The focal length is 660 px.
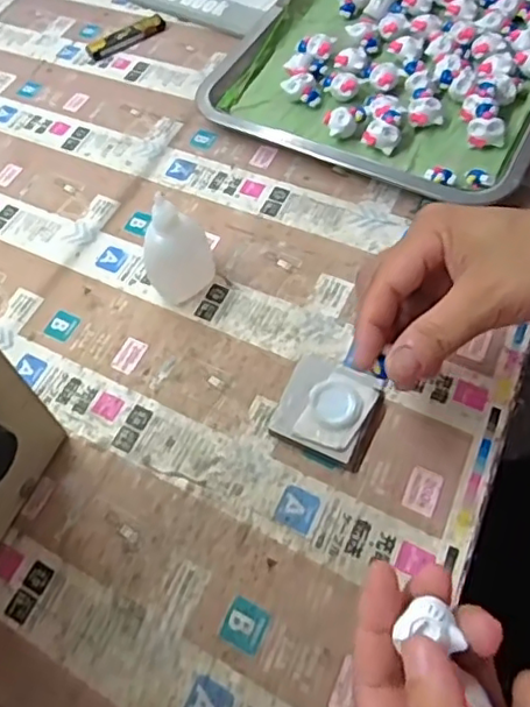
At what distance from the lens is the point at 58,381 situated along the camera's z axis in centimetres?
42.5

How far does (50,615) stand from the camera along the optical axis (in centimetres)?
36.2

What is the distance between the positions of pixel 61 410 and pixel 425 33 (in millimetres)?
420

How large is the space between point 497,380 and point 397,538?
0.108 m

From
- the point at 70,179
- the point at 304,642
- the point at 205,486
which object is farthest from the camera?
the point at 70,179

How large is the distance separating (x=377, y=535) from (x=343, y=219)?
0.211 metres

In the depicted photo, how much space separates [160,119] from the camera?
53.6 centimetres

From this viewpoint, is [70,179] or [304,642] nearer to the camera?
[304,642]

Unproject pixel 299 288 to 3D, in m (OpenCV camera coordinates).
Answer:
(0.023, -0.046, 0.446)

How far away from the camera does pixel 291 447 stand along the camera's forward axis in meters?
0.390

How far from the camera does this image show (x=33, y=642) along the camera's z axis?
357mm

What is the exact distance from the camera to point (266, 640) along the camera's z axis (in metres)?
0.348

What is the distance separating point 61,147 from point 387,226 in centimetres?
28.2

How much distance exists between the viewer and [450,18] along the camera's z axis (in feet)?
1.738

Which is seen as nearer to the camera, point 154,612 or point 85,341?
point 154,612

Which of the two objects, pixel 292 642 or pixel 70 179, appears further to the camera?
pixel 70 179

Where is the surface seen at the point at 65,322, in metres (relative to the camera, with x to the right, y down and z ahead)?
(-0.135, -0.023, 0.448)

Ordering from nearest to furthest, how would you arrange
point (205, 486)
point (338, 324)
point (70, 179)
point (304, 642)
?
point (304, 642) < point (205, 486) < point (338, 324) < point (70, 179)

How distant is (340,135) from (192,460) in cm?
26.5

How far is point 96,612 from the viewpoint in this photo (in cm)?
36.1

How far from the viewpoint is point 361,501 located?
0.375 metres

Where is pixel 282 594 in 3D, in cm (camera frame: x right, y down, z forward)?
(0.7, 11.3, 35.8)

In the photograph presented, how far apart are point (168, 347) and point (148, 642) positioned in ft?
0.527
